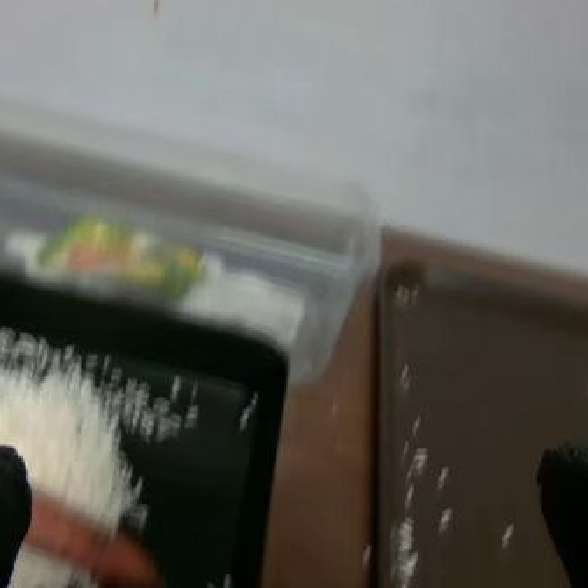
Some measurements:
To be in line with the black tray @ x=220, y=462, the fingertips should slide 0.032 m to the left.
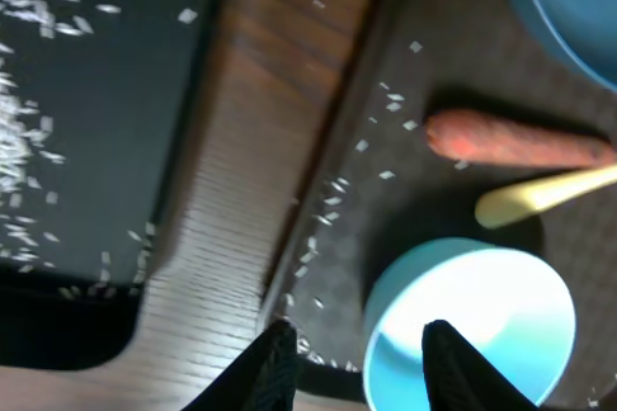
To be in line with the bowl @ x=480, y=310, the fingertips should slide 0.079 m to the right.
